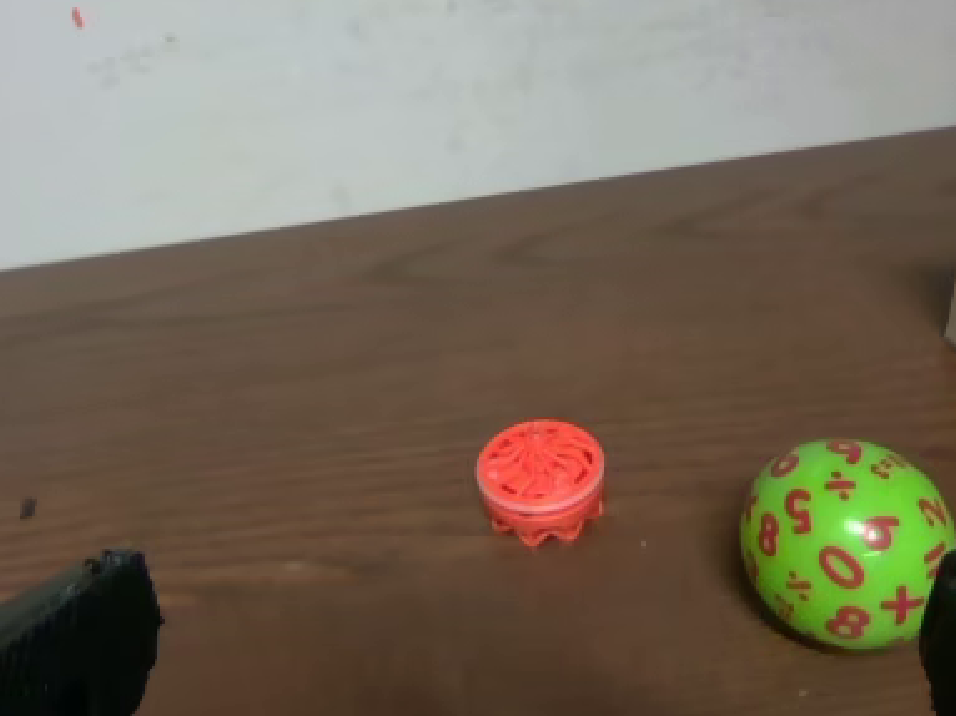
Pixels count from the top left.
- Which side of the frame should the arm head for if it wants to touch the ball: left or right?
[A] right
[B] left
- A
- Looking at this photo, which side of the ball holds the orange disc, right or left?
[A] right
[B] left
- B
